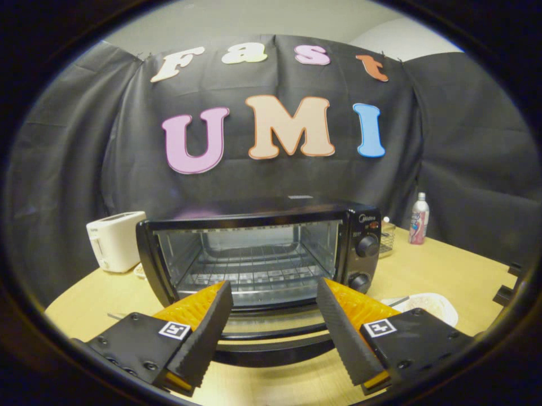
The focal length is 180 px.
Q1. I'd like to know which is nearer the camera: the point at (x=357, y=320) or the point at (x=359, y=187).
A1. The closer one is the point at (x=357, y=320).

Q2. Please tell me the depth of the point at (x=249, y=147) as seen from the camera. Round it.
A2. 0.70 metres.

Q3. What's the depth to the point at (x=327, y=186)? Round it.
A3. 0.75 metres or so.

Q4. What's the depth to the point at (x=423, y=128)? Round it.
A4. Close to 0.72 metres.

Q5. How far into the scene is the point at (x=166, y=204), counting from the camera? Round it.
A5. Around 0.70 metres.

Q6. Can you tell how far the point at (x=210, y=267) is from the camera? Round it.
A6. About 0.34 metres from the camera.

Q7. Measure the straight-line distance from the point at (x=423, y=128) to the point at (x=359, y=187). Round it.
A7. I'd say 0.67 metres.

